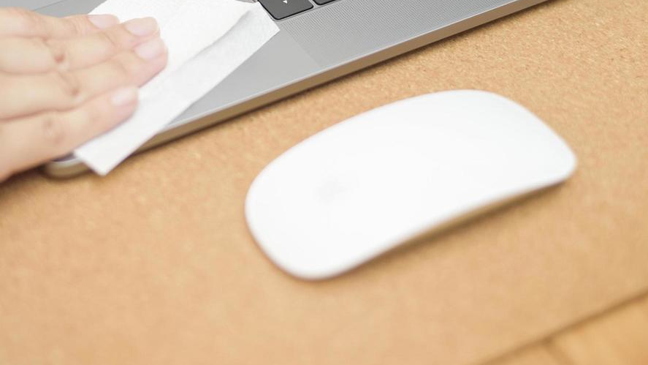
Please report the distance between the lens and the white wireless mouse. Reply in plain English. About 0.396 m from the camera.
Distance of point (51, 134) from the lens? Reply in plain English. 0.414 m or so.
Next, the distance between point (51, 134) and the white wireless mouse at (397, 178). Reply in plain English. I'd say 0.118 m.
